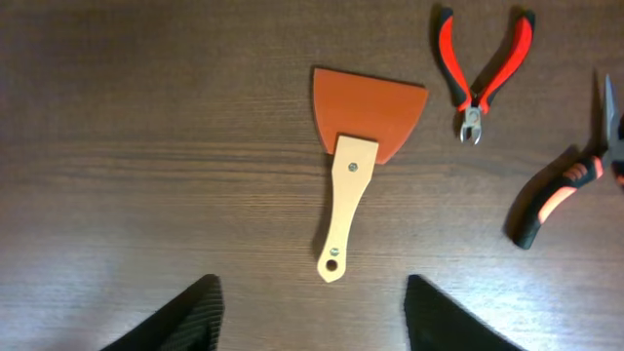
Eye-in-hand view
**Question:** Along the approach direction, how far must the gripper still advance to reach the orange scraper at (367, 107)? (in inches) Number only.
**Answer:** 7.8

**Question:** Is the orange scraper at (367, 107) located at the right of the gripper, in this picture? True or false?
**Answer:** true

